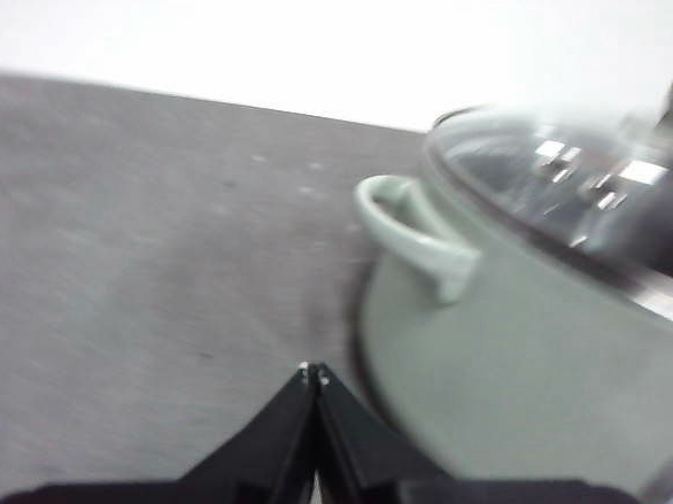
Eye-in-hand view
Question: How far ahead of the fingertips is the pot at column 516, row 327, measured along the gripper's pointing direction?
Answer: Depth-wise, along the approach, the pot at column 516, row 327 lies in front of the fingers by 0.068 metres.

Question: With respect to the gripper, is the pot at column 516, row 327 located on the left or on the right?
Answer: Aligning the TCP with the pot at column 516, row 327 requires a shift to the right.

